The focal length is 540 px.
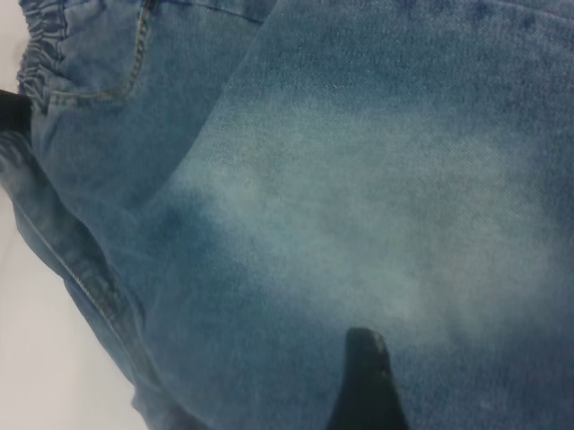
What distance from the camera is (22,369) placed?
37.6cm

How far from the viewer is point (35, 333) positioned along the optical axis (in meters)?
0.382
